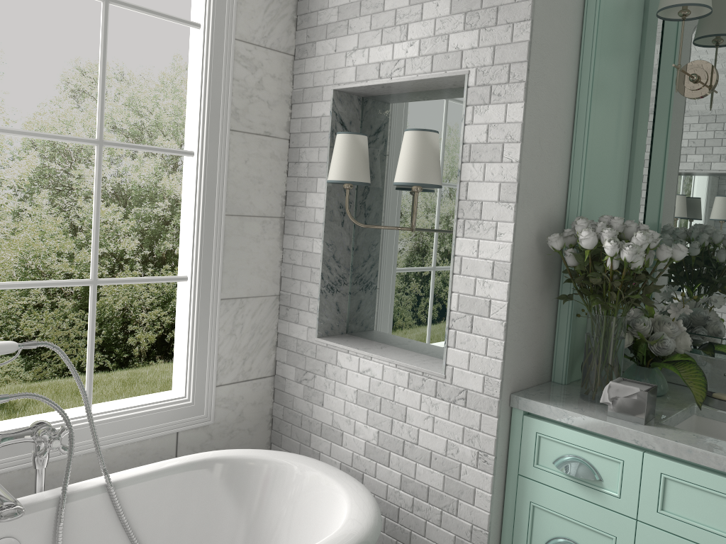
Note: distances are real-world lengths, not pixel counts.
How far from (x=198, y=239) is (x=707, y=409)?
2029 mm

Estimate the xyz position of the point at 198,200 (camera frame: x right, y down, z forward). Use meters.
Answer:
(-0.68, -0.19, 2.60)

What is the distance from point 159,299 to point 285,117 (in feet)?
19.1

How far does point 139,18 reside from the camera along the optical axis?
7.57 metres

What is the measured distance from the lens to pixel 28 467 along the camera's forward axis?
2.21 meters

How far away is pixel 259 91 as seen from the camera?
2.77 meters

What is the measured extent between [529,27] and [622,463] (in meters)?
1.42

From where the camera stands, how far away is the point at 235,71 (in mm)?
2673

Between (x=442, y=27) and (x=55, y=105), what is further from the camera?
(x=55, y=105)

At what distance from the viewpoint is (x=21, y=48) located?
6.67 meters

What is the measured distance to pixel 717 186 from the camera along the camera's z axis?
2.40m

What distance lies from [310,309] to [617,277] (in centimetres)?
132

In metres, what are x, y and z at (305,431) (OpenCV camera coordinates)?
(-0.26, 0.84, 2.83)

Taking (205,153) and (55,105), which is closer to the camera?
(205,153)

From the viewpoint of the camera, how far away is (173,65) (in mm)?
7941

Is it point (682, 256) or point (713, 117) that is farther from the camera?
point (713, 117)

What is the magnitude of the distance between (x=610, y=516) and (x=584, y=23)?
170 centimetres

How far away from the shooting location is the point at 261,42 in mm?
2757

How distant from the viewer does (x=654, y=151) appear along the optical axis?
101 inches

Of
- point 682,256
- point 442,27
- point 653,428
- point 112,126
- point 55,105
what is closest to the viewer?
point 653,428

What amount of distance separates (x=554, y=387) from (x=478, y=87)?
112 cm

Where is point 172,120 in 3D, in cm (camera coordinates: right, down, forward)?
(-242, -159, 800)

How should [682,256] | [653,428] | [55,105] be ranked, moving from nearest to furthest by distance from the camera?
[653,428]
[682,256]
[55,105]
